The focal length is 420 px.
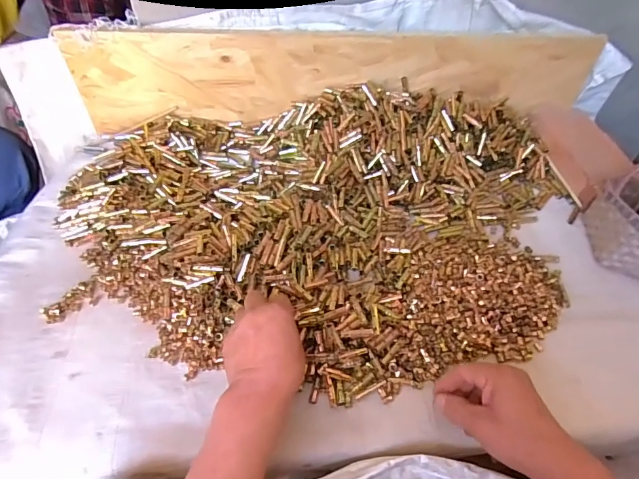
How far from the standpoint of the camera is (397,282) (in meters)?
0.581

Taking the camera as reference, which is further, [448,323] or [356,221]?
[356,221]

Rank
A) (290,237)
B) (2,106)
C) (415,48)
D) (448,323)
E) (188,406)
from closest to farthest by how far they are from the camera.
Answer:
(188,406), (448,323), (290,237), (415,48), (2,106)

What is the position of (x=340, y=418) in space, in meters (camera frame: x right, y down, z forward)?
(0.024, 0.199, 0.463)

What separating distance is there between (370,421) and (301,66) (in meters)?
0.565

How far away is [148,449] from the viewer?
1.489 ft

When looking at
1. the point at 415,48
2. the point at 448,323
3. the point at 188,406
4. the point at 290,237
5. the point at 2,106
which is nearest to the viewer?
the point at 188,406

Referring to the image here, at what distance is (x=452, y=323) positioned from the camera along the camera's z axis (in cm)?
53.0

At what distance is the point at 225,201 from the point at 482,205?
43.6 cm

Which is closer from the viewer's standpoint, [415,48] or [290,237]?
[290,237]

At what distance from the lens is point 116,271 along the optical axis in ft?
1.941

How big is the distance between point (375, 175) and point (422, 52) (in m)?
0.224

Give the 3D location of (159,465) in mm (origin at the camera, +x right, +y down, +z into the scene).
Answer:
(-173, 245, 453)

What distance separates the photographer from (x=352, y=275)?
0.593 metres

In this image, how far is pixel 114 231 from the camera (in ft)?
2.056

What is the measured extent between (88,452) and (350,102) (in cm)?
60.8

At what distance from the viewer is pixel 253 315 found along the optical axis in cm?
42.9

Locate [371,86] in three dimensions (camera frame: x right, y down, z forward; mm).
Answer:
(89, -263, 711)

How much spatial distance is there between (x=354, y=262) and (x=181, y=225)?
0.260 metres

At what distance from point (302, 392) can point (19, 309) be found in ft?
1.313

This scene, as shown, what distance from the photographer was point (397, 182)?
693 millimetres

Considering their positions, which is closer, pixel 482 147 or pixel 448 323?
pixel 448 323

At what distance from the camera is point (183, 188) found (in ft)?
2.224
